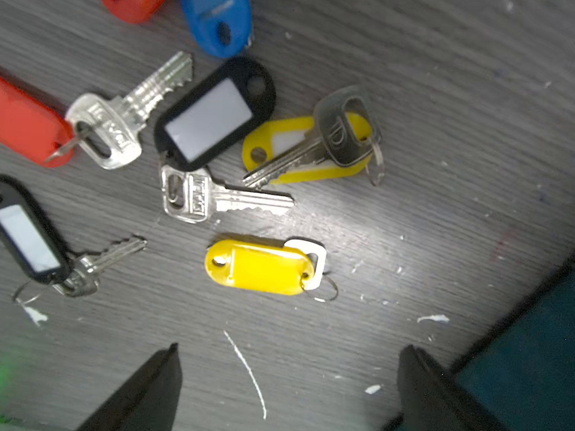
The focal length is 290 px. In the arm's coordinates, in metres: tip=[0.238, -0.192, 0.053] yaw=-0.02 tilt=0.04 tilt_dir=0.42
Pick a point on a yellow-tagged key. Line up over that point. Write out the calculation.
Yellow-tagged key: pixel (266, 269)
Where the gripper would land: (279, 286)
Gap right in the picture ≈ -0.005 m
Gap up in the picture ≈ 0.009 m
Picture right, in the arm's axes = (cos(yaw), sin(yaw)) = (cos(-0.02), sin(-0.02)) = (1.000, -0.020)
Picture up, in the arm's axes = (-sin(yaw), cos(yaw)) = (0.020, 1.000)
Move = gap right × picture right + gap up × picture up = -0.005 × (1.000, -0.020) + 0.009 × (0.020, 1.000) = (-0.005, 0.009) m
New position = tip + move = (0.238, -0.192) + (-0.005, 0.009) = (0.233, -0.183) m
Length of the move = √((-0.005)² + 0.009²) = 0.010 m
Already lined up (within 0.02 m)? 0.010 < 0.02, so yes
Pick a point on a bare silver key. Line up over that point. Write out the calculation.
Bare silver key: pixel (195, 196)
Where the gripper would land: (279, 286)
Gap right in the picture ≈ -0.033 m
Gap up in the picture ≈ 0.040 m
Picture right, in the arm's axes = (cos(yaw), sin(yaw)) = (cos(-0.02), sin(-0.02)) = (1.000, -0.020)
Picture up, in the arm's axes = (-sin(yaw), cos(yaw)) = (0.020, 1.000)
Move = gap right × picture right + gap up × picture up = -0.033 × (1.000, -0.020) + 0.040 × (0.020, 1.000) = (-0.032, 0.041) m
New position = tip + move = (0.238, -0.192) + (-0.032, 0.041) = (0.206, -0.151) m
Length of the move = √((-0.032)² + 0.041²) = 0.052 m
Already lined up (within 0.02 m)? 0.052 ≥ 0.02, so no
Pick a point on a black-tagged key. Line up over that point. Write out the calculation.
Black-tagged key: pixel (229, 103)
Where the gripper would land: (279, 286)
Gap right in the picture ≈ -0.016 m
Gap up in the picture ≈ 0.074 m
Picture right, in the arm's axes = (cos(yaw), sin(yaw)) = (cos(-0.02), sin(-0.02)) = (1.000, -0.020)
Picture up, in the arm's axes = (-sin(yaw), cos(yaw)) = (0.020, 1.000)
Move = gap right × picture right + gap up × picture up = -0.016 × (1.000, -0.020) + 0.074 × (0.020, 1.000) = (-0.015, 0.074) m
New position = tip + move = (0.238, -0.192) + (-0.015, 0.074) = (0.223, -0.118) m
Length of the move = √((-0.015)² + 0.074²) = 0.076 m
Already lined up (within 0.02 m)? 0.076 ≥ 0.02, so no
